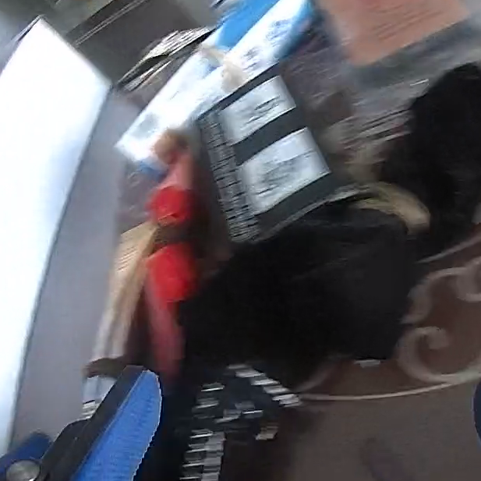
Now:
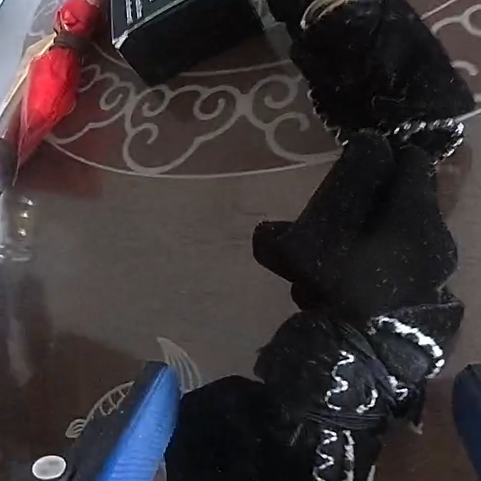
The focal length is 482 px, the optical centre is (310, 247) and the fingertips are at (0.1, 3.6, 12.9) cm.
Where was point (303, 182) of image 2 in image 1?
[447, 405]
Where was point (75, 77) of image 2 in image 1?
[188, 280]
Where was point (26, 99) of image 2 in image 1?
[141, 312]
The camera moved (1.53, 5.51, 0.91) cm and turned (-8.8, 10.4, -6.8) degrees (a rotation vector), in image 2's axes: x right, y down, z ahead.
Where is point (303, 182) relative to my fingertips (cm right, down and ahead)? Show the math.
Match in image 1: (447, 405)
Lens distortion: large, but it has little effect on this depth
Corrected for the turn = (447, 405) rotated by (8.8, -10.4, 6.8) degrees = (339, 332)
Parallax in y = 332 - 182 = 150 px
Pixels from centre = 332 - 247 = 85 px
Depth = (focal length × move down - pixels from centre × move ahead) / parallax = (482 × 5.51 - 85 × 0.91) / 150 = (2655.82 - 77.35) / 150 = 2578.47 / 150 = 17.2 cm
Right of the camera = (x - centre x) × depth / focal length = (303 - 310) × 17.2 / 482 = -0.2 cm
Down from the camera = (y - centre y) × depth / focal length = (182 - 247) × 17.2 / 482 = -2.3 cm
Offset = (right, down, depth) - fingertips = (-0.2, -2.3, 17.2) - (0.1, 3.6, 12.9) = (-0.3, -5.9, 4.3) cm
Between the fingers? no
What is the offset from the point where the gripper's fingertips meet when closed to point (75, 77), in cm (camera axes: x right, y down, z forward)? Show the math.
Match in image 1: (188, 280)
Lens distortion: too large to triangulate
Depth by eye ≈ 20.4 cm
Right of the camera ≈ -11.5 cm
Down from the camera ≈ -8.3 cm
Offset = (right, down, depth) - fingertips = (-11.5, -8.3, 20.4) - (0.1, 3.6, 12.9) = (-11.6, -11.9, 7.5) cm
Between the fingers? no
